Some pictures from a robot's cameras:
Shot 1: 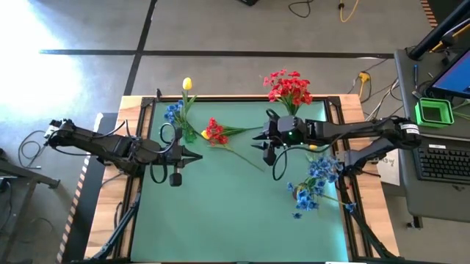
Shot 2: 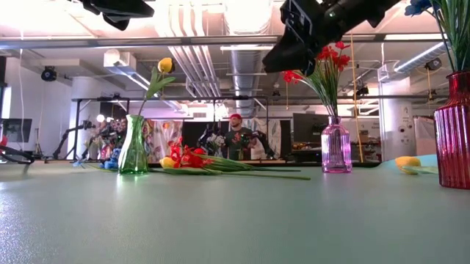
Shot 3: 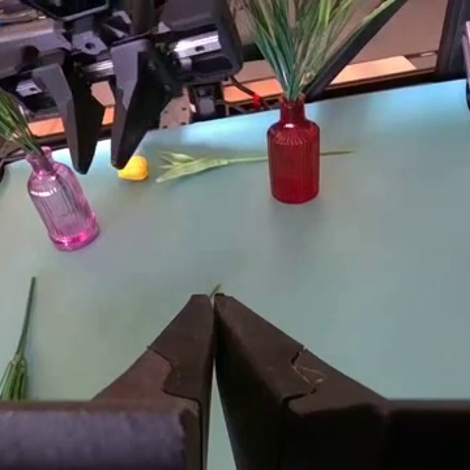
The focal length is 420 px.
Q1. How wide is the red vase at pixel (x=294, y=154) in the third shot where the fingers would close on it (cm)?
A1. About 5.7 cm.

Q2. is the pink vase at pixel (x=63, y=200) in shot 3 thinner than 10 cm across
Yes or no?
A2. Yes.

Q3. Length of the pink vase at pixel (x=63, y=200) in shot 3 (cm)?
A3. 12.7 cm, roughly.

